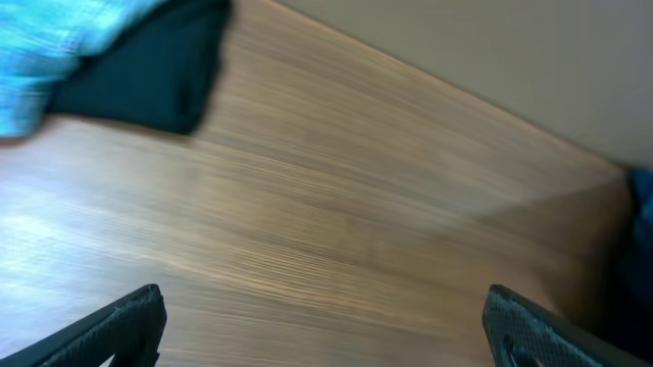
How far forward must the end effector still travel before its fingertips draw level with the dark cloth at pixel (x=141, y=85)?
23.7 centimeters.
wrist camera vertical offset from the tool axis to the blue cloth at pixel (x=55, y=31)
Up 6.7 centimeters.
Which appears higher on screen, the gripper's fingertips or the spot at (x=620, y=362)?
The gripper's fingertips.
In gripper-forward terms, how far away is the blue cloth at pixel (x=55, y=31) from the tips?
23.2 centimeters.
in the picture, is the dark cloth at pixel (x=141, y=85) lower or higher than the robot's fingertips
Higher.
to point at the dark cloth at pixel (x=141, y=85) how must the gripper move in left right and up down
Left 16.8 centimeters and up 2.2 centimeters.
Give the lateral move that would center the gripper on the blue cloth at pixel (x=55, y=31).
Left 22.7 centimeters.
